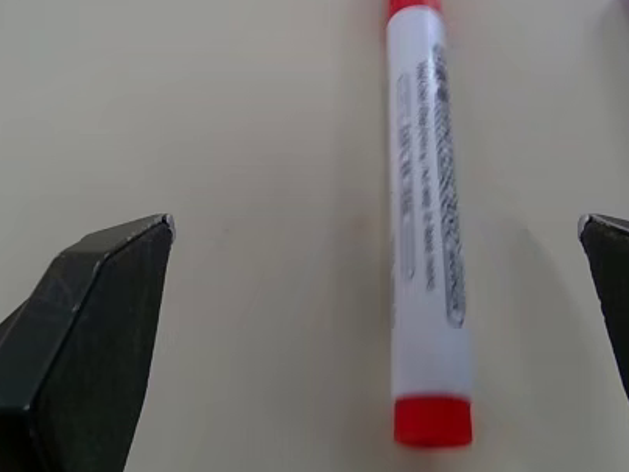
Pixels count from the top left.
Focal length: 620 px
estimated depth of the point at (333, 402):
11.3 centimeters
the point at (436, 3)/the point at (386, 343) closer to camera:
the point at (386, 343)
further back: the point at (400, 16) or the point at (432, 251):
the point at (400, 16)
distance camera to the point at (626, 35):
15.8 centimeters
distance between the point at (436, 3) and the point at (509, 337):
8.2 centimeters
